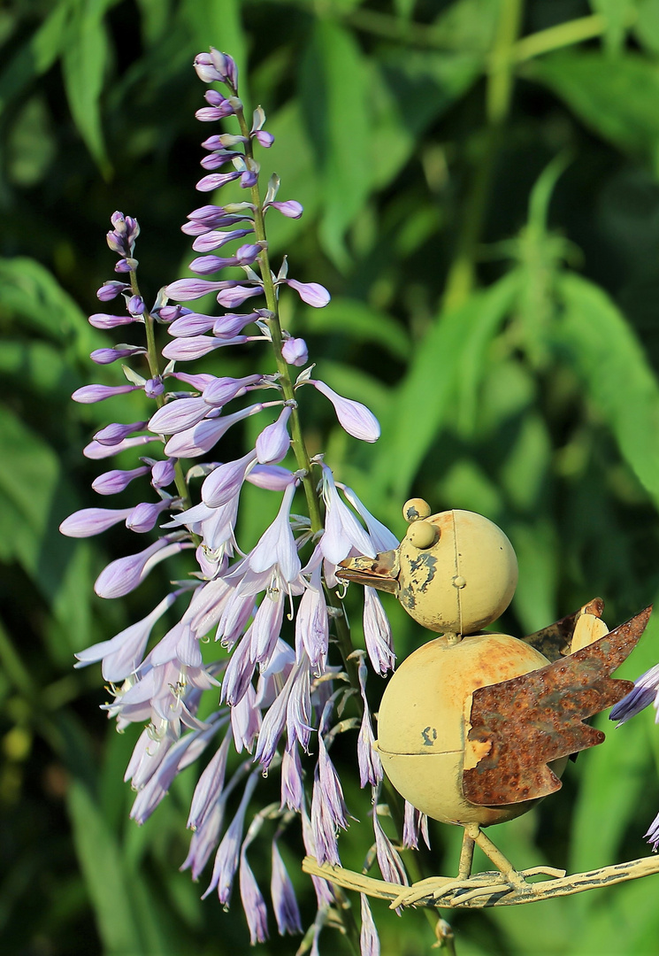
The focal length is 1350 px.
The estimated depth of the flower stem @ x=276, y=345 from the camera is 62.1 cm.
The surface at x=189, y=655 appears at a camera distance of 64.9 cm.
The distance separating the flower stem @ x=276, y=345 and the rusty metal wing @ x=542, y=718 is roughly 20.5 cm.
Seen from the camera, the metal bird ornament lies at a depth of 59.4 cm.
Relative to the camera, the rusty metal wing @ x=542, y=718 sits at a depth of 58.4 cm.
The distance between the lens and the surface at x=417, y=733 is 59.7 cm.
